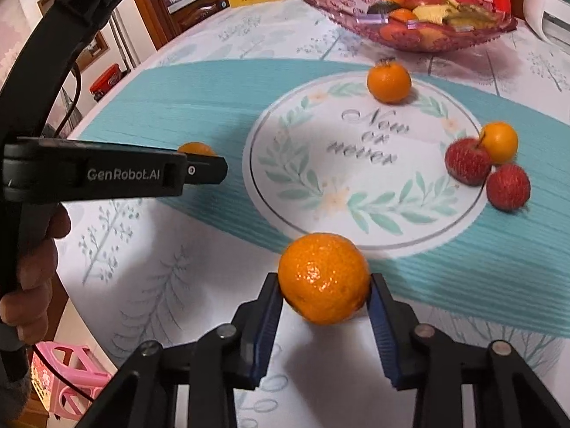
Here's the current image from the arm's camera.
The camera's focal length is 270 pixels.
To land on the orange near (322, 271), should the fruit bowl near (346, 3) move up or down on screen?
Down
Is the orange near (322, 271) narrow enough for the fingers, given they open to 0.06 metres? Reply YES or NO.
YES
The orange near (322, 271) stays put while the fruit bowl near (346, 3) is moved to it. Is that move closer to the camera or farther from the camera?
Closer
